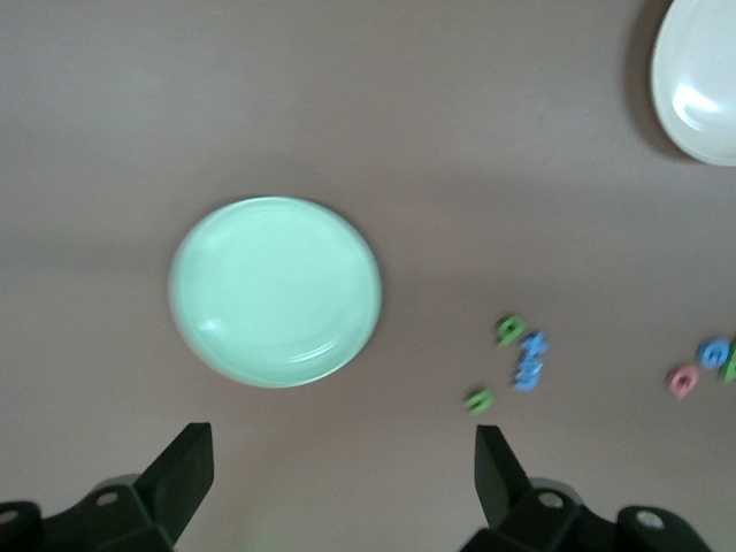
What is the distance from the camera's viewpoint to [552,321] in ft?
1.657

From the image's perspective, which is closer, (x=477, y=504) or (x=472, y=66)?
(x=472, y=66)

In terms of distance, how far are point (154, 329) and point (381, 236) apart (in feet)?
0.853

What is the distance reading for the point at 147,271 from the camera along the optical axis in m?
0.453

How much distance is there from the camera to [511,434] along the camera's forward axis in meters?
0.550

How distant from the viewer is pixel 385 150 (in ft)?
1.421

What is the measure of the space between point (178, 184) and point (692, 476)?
2.404 feet

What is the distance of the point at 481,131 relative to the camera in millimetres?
434

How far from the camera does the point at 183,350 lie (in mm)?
481

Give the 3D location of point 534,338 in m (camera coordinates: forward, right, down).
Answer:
(0.504, 0.184, 0.065)

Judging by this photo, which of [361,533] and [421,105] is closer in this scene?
[421,105]

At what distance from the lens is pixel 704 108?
42.8 centimetres

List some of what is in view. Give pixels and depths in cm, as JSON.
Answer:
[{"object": "empty cream plate", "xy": [702, 81], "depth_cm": 42.1}, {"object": "green plate", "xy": [277, 291], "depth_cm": 46.4}]

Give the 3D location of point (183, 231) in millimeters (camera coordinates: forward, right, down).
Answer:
(443, -188, -49)

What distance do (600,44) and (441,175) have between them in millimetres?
191

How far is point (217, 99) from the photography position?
407 mm

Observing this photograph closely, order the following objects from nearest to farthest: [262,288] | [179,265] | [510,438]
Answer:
[179,265] < [262,288] < [510,438]

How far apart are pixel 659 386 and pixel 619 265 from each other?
0.178 m
